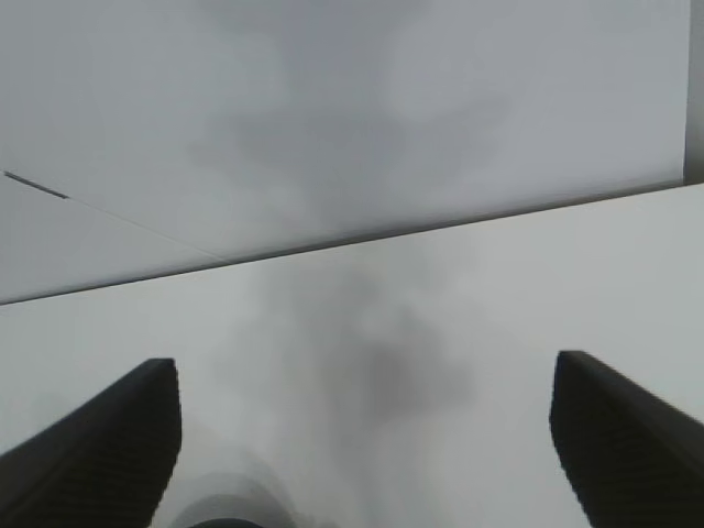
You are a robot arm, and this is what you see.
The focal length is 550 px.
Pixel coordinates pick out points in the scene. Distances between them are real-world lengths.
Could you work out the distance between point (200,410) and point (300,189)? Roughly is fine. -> 327 mm
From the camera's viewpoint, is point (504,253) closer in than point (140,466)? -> no
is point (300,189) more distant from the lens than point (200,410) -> yes
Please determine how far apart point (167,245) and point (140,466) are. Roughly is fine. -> 419 mm
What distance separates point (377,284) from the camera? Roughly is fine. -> 427 mm
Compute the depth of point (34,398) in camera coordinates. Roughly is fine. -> 467 mm
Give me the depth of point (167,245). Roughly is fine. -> 474 mm
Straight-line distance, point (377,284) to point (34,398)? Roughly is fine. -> 306 mm
